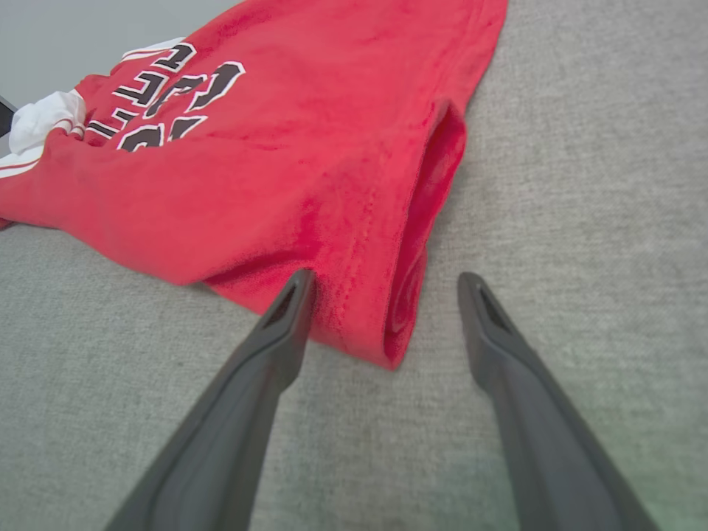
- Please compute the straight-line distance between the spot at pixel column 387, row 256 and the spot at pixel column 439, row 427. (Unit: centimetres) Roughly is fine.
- 5 cm
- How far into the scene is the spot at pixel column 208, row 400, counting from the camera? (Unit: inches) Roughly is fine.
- 3 in
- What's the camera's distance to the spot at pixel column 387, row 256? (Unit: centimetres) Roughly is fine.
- 10 cm
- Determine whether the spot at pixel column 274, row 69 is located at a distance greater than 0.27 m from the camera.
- No
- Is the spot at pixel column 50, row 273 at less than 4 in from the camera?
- No
